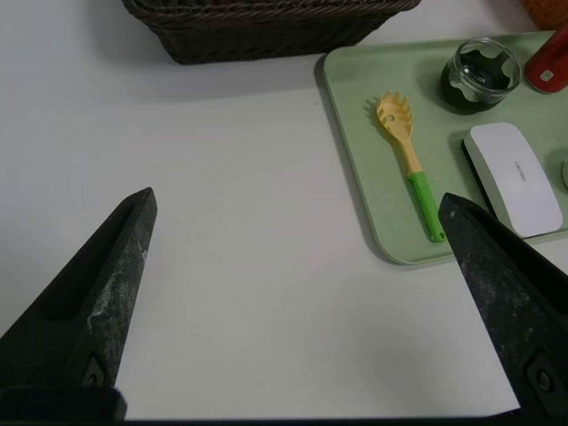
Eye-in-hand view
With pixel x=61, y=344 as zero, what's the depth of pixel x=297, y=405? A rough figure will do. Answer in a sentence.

Pixel x=297, y=405 is farther from the camera than pixel x=61, y=344 by 252 mm.

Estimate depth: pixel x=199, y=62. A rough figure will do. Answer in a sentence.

The z-distance from the camera to pixel x=199, y=62 is 423 mm.

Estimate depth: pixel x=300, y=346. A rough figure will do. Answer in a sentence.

The distance between the lens and pixel x=300, y=346 is 336 mm.

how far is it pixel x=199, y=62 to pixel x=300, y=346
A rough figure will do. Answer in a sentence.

A straight line from pixel x=199, y=62 to pixel x=300, y=346 would be 319 mm long.

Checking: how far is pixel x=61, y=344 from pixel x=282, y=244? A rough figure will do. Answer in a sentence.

In the real scene, pixel x=61, y=344 and pixel x=282, y=244 are separated by 303 mm, point to point.

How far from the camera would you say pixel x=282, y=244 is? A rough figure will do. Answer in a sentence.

From the viewpoint of this photo, pixel x=282, y=244 is 367 mm away.

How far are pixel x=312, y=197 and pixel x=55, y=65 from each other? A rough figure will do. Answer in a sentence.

In the real scene, pixel x=312, y=197 and pixel x=55, y=65 are separated by 312 mm, point to point.

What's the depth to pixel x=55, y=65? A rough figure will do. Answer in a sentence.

Pixel x=55, y=65 sits 403 mm from the camera.

